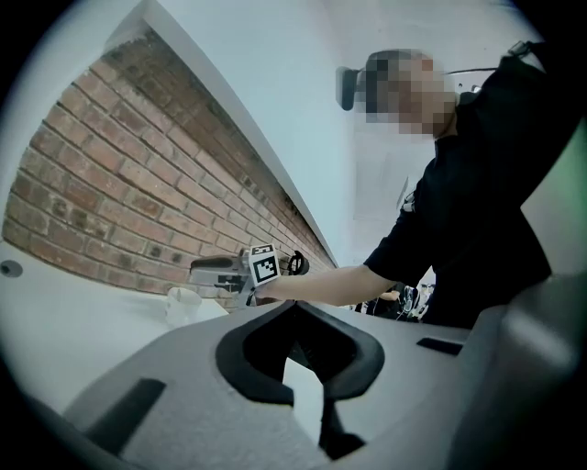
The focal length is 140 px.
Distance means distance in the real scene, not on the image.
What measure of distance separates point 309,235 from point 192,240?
108.7cm

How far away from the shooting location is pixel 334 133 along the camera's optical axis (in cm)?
101.9

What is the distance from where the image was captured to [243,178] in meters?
0.577

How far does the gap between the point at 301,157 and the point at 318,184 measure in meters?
0.324

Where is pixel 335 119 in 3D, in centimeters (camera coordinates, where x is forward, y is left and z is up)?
(97.6, -36.0, 98.4)

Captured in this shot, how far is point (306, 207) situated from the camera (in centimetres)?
88.0

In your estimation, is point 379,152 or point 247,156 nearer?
point 247,156

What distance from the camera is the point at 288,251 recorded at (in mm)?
1070

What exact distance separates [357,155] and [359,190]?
2.960 ft

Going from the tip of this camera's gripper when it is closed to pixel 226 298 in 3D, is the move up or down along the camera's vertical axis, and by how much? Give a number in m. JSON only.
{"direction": "down", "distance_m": 0.281}

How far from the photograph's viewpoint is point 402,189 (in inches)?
87.10

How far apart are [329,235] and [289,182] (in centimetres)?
102.7

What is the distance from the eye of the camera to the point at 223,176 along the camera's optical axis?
49.2 centimetres

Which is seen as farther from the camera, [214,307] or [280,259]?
[280,259]

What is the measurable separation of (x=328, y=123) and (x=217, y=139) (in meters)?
0.866

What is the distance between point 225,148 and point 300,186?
420mm

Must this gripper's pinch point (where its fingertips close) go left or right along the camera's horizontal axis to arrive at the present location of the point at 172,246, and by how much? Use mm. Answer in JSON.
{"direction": "left", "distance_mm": 419}

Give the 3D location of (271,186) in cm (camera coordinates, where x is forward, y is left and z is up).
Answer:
(74.5, 12.7, 25.9)

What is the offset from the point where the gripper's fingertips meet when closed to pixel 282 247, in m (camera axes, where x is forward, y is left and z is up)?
(0.869, 0.091, -0.049)

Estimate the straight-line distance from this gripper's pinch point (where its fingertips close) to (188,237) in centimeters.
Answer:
50.1

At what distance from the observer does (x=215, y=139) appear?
415 mm

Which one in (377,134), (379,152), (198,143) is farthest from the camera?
(379,152)

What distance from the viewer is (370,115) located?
1361 mm

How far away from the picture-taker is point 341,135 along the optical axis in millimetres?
1204

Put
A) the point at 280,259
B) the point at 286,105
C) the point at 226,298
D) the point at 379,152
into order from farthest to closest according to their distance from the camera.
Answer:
the point at 379,152
the point at 280,259
the point at 226,298
the point at 286,105

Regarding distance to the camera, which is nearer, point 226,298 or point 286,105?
point 286,105

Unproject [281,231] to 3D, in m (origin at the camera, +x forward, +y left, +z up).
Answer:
(0.930, 0.085, 0.008)
